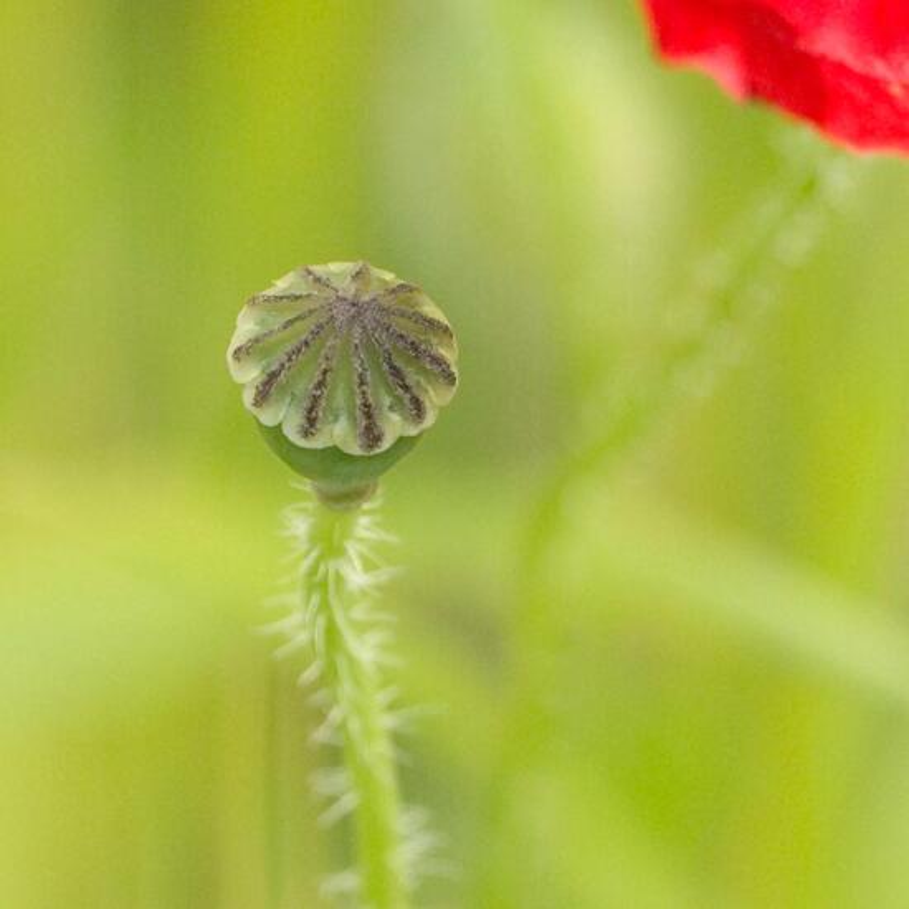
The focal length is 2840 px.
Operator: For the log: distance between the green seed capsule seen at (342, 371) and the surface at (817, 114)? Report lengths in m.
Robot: Approx. 0.028 m.
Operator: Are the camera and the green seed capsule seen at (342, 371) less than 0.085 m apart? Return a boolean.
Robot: False
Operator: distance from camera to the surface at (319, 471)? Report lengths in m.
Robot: Approx. 0.139 m.
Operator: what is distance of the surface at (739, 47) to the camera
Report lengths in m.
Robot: Approx. 0.148 m.
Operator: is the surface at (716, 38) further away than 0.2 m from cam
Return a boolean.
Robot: False
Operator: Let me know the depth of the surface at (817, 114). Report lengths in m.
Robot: Approx. 0.145 m.
